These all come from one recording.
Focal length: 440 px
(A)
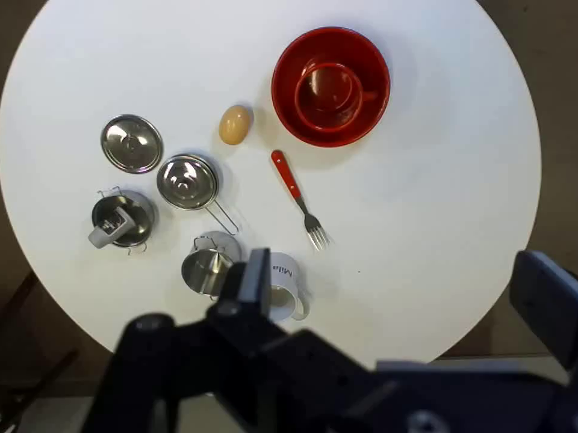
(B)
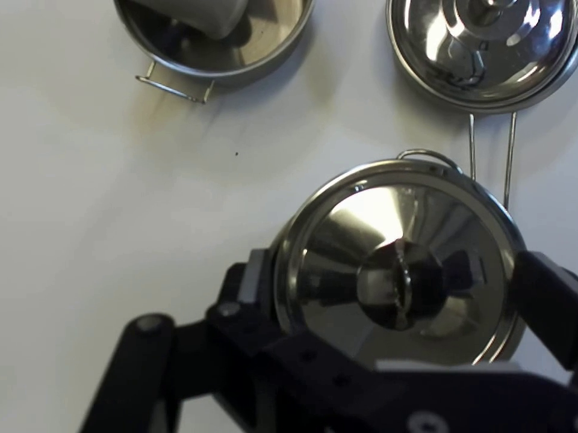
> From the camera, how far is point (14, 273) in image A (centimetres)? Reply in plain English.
Maybe 185.4cm.
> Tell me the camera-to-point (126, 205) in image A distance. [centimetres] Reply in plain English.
Roughly 73.0cm.
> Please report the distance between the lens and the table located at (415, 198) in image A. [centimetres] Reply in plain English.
That's 72.2cm.
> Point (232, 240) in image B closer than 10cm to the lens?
no
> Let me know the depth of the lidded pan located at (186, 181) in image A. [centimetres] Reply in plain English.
Roughly 70.4cm.
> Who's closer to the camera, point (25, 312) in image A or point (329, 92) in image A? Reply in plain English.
Point (329, 92) in image A is nearer.
